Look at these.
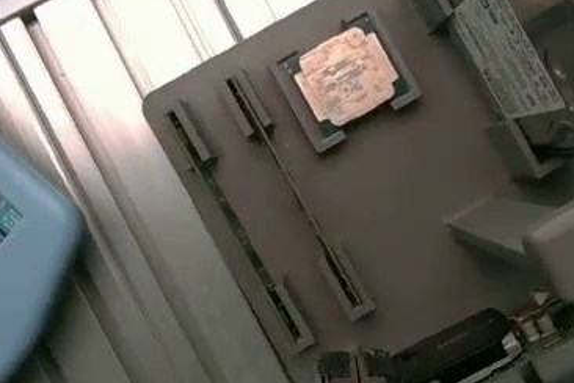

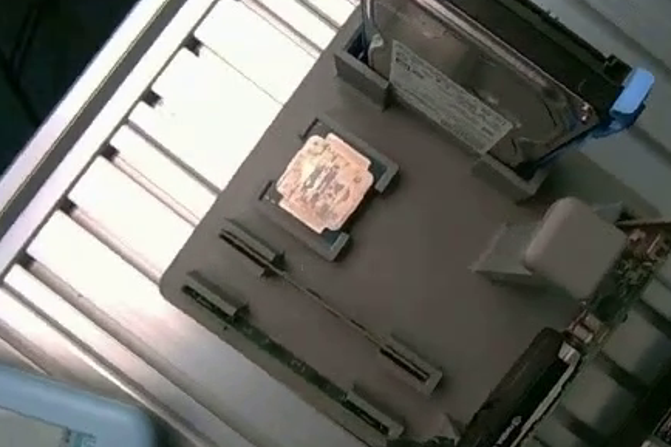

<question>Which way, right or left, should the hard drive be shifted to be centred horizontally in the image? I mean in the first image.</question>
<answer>left</answer>
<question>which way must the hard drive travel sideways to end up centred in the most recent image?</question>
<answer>left</answer>
